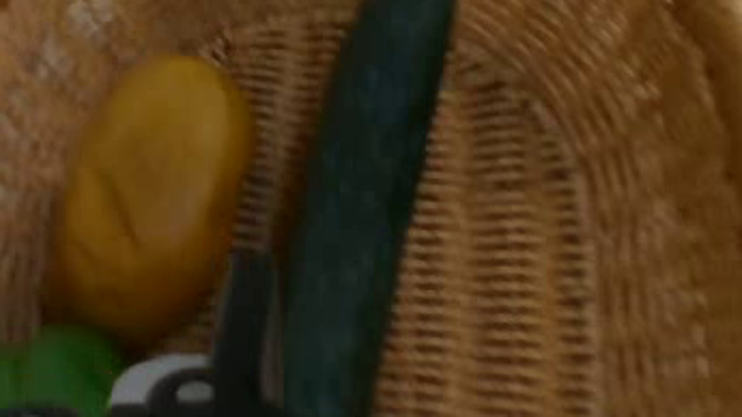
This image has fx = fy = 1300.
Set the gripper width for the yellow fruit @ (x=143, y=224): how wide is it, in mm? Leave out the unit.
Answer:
48
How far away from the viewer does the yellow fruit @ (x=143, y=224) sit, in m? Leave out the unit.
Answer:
0.372
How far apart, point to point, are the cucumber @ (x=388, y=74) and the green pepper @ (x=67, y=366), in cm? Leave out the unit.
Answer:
12.0
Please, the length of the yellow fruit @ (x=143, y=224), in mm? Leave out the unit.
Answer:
87
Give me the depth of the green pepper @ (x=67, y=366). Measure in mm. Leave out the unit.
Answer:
347
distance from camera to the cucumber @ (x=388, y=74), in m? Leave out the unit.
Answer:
0.376
